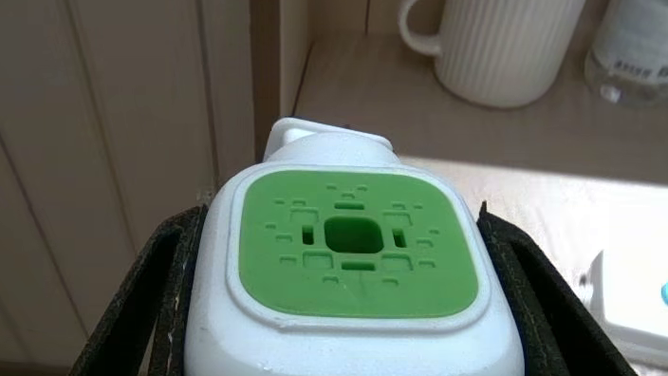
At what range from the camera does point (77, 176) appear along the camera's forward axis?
719 millimetres

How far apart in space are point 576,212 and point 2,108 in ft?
1.906

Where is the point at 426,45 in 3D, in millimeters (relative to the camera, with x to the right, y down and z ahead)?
(66, -102, 468)

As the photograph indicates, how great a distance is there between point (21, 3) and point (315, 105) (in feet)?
1.034

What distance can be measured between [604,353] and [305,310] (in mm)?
45

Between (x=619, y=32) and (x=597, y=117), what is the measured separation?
0.192 feet

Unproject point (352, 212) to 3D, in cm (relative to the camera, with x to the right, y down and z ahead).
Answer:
(0.3, 0.4, 10.2)

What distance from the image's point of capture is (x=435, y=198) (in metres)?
0.107

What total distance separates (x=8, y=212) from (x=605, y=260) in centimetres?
71.5

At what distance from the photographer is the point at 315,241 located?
0.096 meters

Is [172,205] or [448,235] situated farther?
[172,205]

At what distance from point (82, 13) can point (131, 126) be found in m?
0.132

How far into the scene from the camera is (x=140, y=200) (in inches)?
29.24

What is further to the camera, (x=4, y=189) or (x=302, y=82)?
(x=4, y=189)

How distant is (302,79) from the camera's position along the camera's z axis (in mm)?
486

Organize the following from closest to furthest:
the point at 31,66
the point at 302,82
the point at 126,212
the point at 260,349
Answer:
the point at 260,349, the point at 302,82, the point at 31,66, the point at 126,212

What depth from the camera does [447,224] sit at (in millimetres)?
102

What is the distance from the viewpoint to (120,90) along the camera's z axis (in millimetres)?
632

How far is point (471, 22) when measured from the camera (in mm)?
434

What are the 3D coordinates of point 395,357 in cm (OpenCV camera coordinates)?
(0.8, 2.3, 8.3)

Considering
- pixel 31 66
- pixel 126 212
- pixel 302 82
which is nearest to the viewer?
pixel 302 82

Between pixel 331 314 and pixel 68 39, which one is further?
pixel 68 39

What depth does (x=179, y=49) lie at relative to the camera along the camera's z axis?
1.950 ft
